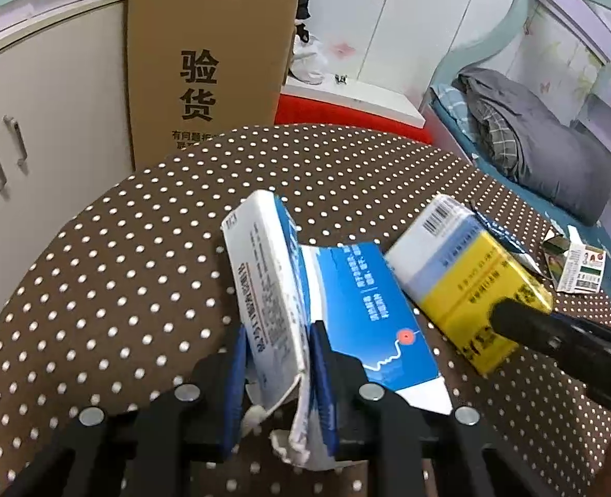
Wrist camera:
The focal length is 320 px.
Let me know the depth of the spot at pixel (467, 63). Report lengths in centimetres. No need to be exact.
Around 128 centimetres.

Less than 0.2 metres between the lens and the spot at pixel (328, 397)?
yes

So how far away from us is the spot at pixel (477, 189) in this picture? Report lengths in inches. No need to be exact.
Roughly 12 inches.

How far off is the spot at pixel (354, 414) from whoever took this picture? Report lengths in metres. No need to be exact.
I'd estimate 0.07 metres.

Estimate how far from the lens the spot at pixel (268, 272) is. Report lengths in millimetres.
Somewhere near 119 millimetres.

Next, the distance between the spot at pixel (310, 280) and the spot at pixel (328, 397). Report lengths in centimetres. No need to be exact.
Close to 7 centimetres.

